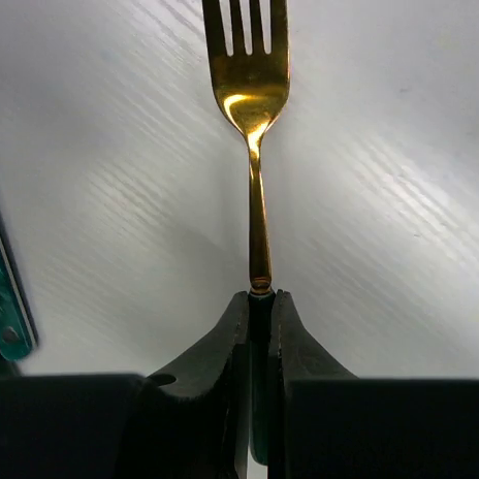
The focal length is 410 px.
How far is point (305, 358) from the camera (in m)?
0.086
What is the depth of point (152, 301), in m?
0.165
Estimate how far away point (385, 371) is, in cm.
18.1
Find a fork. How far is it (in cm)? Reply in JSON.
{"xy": [249, 82], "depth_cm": 13.1}
